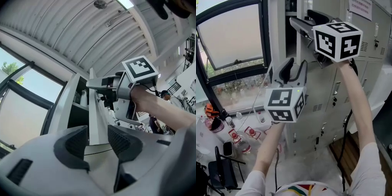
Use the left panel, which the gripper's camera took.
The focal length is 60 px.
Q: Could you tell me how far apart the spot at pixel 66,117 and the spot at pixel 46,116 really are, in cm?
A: ~78.5cm
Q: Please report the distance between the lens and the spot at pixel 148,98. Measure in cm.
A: Depth: 10.8cm.
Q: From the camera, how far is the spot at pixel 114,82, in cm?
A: It's roughly 13.9cm from the lens.
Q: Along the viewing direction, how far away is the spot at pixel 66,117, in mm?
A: Approximately 180mm.
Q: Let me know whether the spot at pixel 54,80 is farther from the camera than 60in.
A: no
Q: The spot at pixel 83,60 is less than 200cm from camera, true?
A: yes
